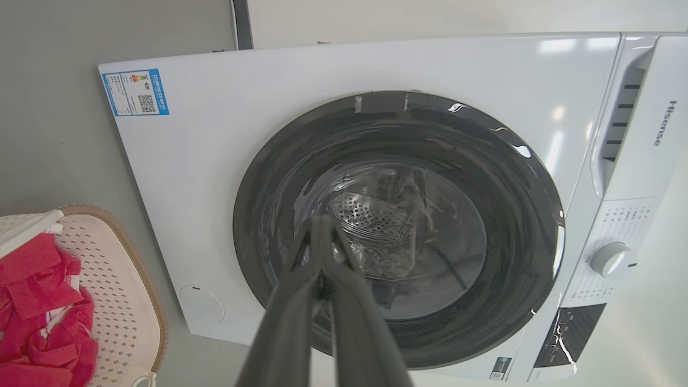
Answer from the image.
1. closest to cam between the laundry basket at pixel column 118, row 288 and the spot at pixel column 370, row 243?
The laundry basket at pixel column 118, row 288 is in front.
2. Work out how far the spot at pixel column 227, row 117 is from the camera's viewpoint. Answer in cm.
Looks like 41.0 cm.
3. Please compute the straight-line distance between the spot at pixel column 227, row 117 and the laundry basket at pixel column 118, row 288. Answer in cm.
roughly 27.2 cm
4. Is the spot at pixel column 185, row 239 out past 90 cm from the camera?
no
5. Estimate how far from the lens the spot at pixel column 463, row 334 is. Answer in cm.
Looks like 47.5 cm.
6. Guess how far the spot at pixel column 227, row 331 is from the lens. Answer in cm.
I'd say 59.0 cm.
